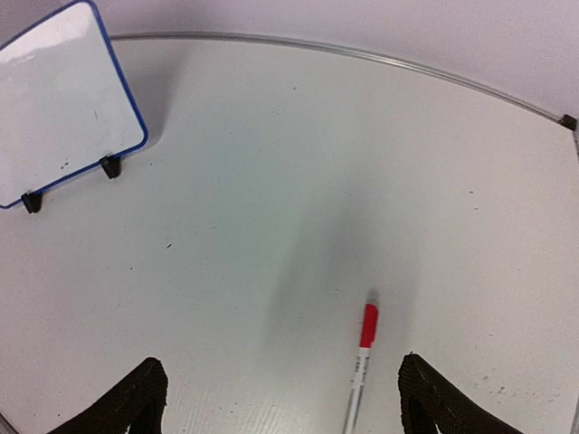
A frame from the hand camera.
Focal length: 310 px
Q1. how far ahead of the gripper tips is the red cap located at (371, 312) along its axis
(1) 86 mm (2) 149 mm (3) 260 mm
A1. 2

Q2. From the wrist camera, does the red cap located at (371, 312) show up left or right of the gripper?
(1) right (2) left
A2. 1

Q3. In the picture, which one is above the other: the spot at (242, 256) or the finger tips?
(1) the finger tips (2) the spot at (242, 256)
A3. 2

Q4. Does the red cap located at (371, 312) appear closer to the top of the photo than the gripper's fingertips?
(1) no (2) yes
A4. 2

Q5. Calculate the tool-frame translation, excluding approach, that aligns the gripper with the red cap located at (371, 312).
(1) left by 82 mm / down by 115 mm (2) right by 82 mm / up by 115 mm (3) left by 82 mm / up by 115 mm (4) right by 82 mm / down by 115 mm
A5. 4

